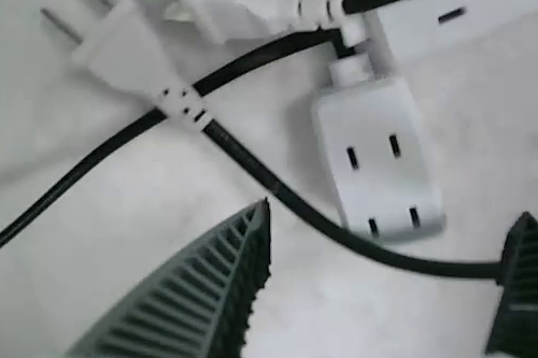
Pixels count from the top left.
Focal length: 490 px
Does the face-up socket at (379,160) measure less than 0.4 inches from side to side? -> No
what depth is the face-up socket at (379,160) at -> Roughly 4.9 inches
please estimate depth for the loose plug at (116,52) -> Roughly 4.7 inches
